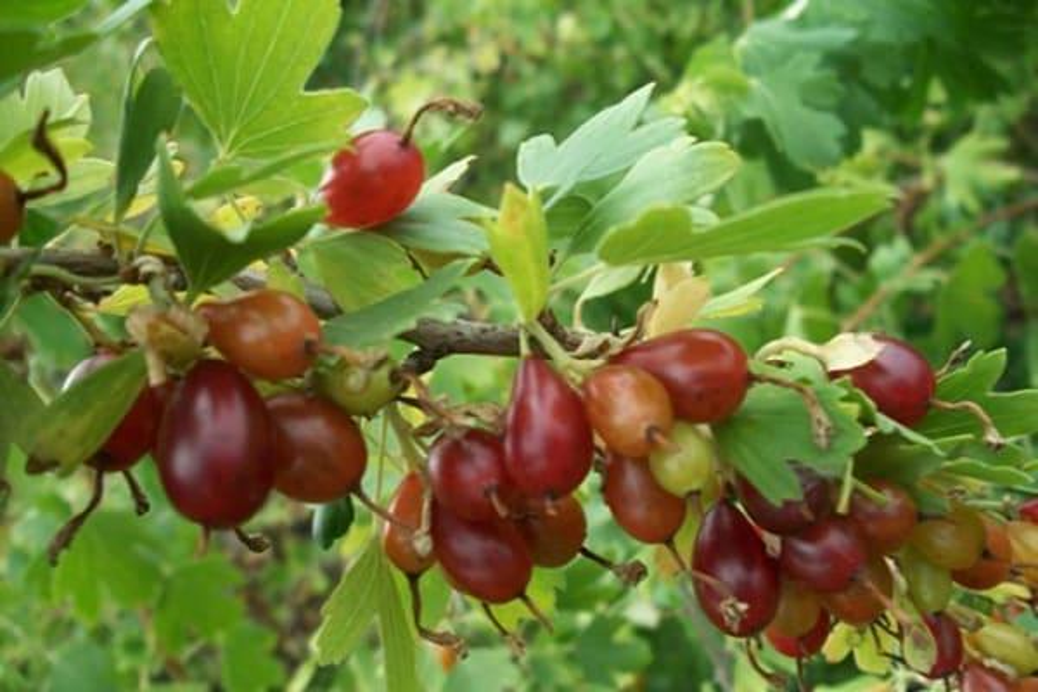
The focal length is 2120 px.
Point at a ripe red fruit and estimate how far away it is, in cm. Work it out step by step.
Pixel: (217, 447)
Edge pixels: (213, 360), (218, 528)
Size in the image = √((218 - 213)² + (528 - 360)²) = 168 px
Physical size ≈ 1.5 cm
Depth = focal length × physical size / size in the image = 2120 × 1.5 / 168 = 18.9 cm
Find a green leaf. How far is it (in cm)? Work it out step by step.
Pixel: (741, 227)
Edge pixels: (599, 251), (886, 203)
Size in the image = √((886 - 599)² + (251 - 203)²) = 291 px
Physical size ≈ 2.6 cm
Depth = focal length × physical size / size in the image = 2120 × 2.6 / 291 = 18.9 cm
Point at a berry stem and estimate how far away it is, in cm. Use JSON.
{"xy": [442, 108], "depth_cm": 22.1}
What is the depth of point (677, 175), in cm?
20.7
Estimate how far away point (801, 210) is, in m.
0.18
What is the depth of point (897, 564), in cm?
21.3
